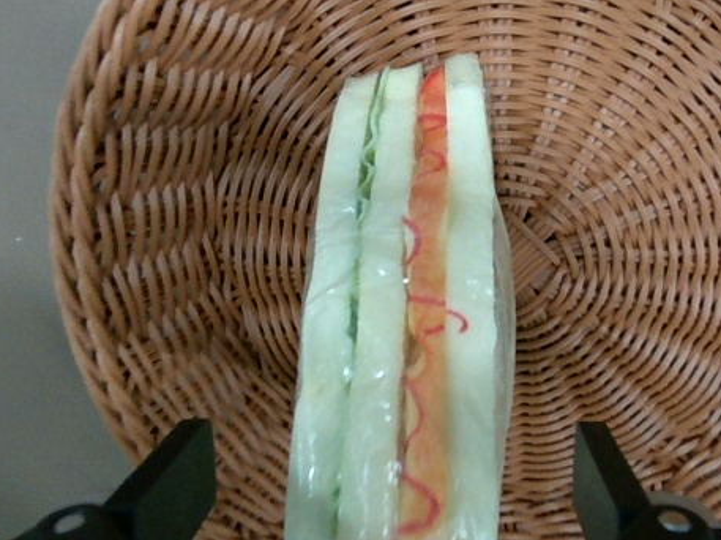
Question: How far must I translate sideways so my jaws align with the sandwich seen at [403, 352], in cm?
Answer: 0.2cm right

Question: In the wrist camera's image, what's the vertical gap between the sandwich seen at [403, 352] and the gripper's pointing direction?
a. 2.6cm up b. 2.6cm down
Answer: a. 2.6cm up

